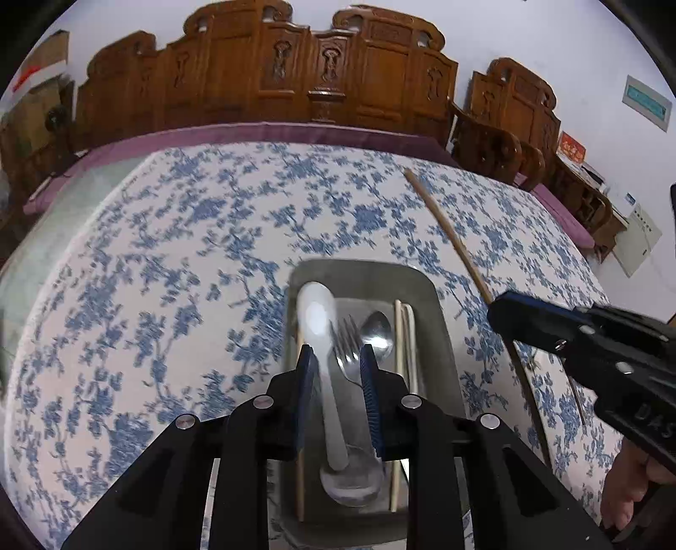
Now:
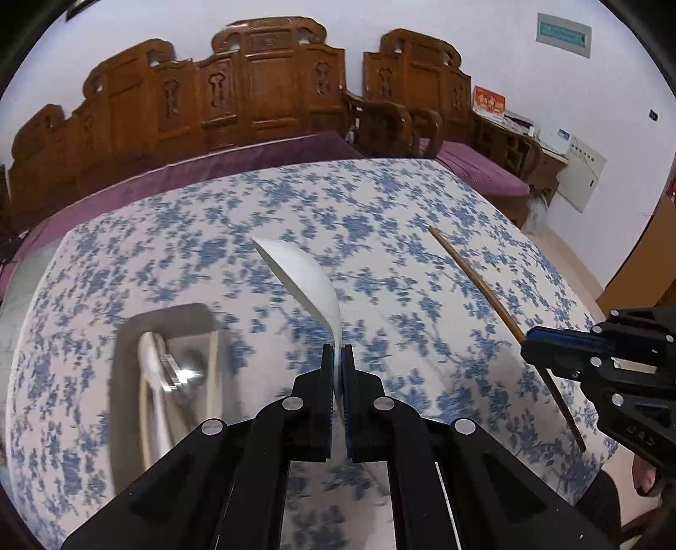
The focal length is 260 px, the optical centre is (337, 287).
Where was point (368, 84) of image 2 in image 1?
[472, 103]
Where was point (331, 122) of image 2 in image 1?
[432, 128]
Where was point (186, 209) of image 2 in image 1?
[323, 166]
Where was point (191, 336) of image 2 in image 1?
[366, 300]
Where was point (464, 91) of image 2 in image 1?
[552, 133]
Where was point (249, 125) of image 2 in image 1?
[355, 107]
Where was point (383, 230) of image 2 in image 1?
[515, 249]
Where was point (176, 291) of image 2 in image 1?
[334, 247]
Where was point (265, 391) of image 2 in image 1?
hidden
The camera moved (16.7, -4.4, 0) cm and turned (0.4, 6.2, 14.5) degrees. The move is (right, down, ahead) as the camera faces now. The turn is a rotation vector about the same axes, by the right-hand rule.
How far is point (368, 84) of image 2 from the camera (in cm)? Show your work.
In image 1: (472, 103)
Lens distortion: too large to triangulate
Depth: about 98.5 cm
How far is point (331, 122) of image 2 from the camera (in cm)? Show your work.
In image 1: (432, 128)
Lens distortion: too large to triangulate
Depth: about 104.5 cm
